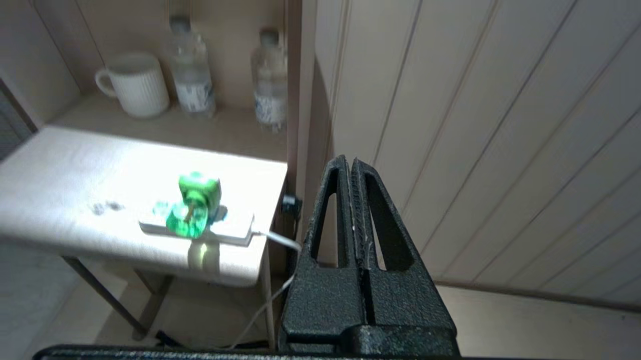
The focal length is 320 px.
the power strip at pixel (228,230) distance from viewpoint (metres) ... 0.470
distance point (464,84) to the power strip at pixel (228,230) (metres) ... 0.541
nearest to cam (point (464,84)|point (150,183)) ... point (150,183)
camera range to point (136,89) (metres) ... 0.608
